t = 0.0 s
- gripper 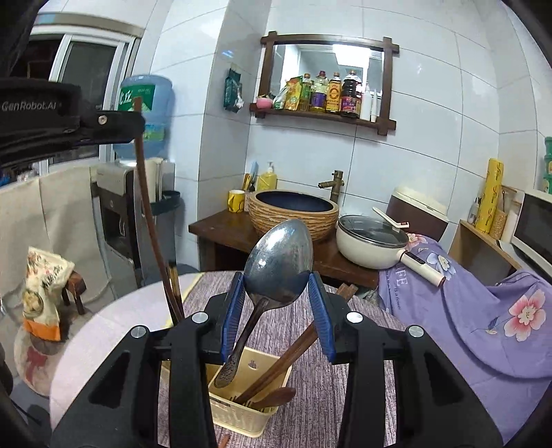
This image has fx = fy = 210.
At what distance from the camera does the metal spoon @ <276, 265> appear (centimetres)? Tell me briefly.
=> Depth: 11.8 centimeters.
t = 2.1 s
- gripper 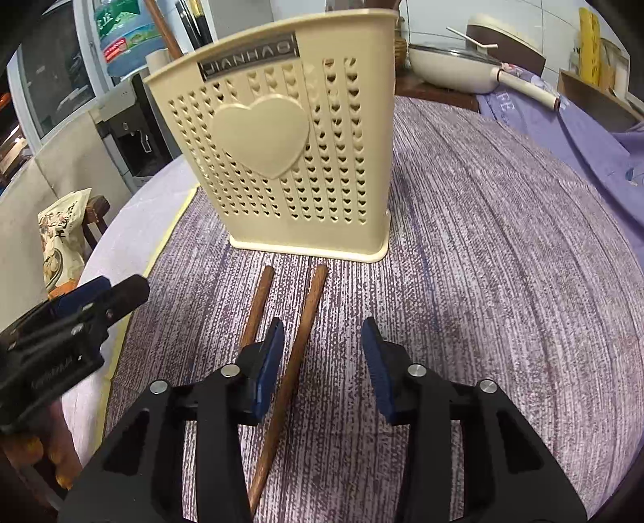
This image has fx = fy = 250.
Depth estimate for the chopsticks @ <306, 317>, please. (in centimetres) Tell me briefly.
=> About 15.2 centimeters from the camera.
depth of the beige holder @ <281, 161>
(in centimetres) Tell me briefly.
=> Somewhere near 12.6 centimeters.
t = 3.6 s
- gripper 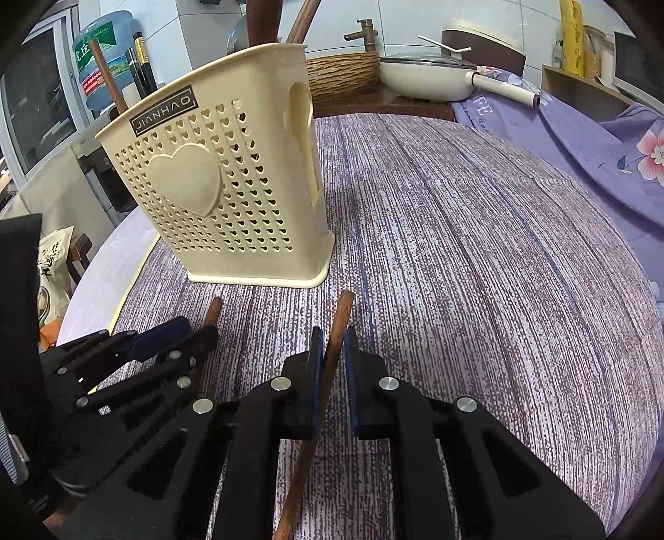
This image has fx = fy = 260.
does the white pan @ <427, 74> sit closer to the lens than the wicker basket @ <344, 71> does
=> Yes
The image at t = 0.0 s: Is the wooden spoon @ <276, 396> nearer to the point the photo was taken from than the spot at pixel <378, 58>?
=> Yes
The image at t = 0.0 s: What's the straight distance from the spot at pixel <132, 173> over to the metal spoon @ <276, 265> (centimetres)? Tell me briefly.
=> Around 82.9 centimeters.
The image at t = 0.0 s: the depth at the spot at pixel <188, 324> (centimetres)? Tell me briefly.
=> Estimated at 7.1 centimeters.
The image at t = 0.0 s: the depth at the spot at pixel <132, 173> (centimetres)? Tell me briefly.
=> 68.3 centimeters.
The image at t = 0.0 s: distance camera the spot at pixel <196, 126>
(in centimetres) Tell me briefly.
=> About 80.8 centimeters.
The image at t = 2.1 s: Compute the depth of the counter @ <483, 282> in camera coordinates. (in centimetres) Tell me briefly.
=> Close to 14.9 centimeters.
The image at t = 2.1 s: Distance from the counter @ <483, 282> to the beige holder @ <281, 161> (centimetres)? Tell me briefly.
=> Around 15.4 centimeters.
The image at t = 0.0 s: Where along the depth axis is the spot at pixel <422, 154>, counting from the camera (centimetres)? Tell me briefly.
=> Depth: 84.6 centimeters.
